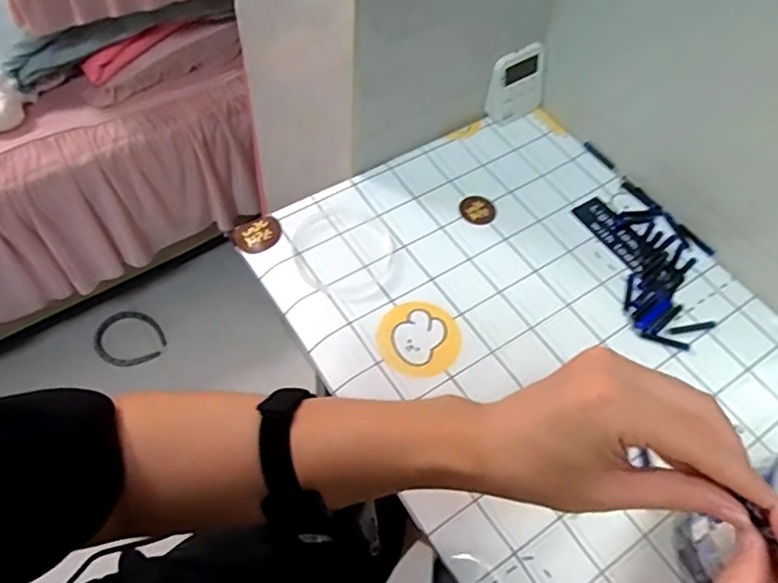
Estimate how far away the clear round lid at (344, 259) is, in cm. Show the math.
Edges: (291, 247), (398, 247)
True size ≈ 10.7 cm
Apparent size = 398 − 291 = 107 px
Focal length ≈ 590 px
Distance = focal length × true size / apparent size = 590 × 10.7 / 107 = 59.0 cm
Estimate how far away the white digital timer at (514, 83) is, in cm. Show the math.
Edges: (541, 44), (491, 120)
True size ≈ 11.0 cm
Apparent size = √((541 − 491)² + (120 − 44)²) = 91 px
Distance = focal length × true size / apparent size = 590 × 11.0 / 91 = 71.3 cm
